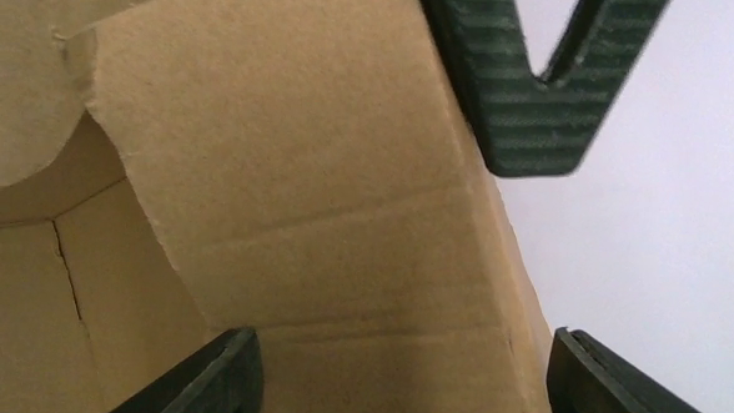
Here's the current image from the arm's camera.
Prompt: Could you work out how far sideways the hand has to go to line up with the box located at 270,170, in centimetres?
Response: For the box located at 270,170: 2.2 centimetres left.

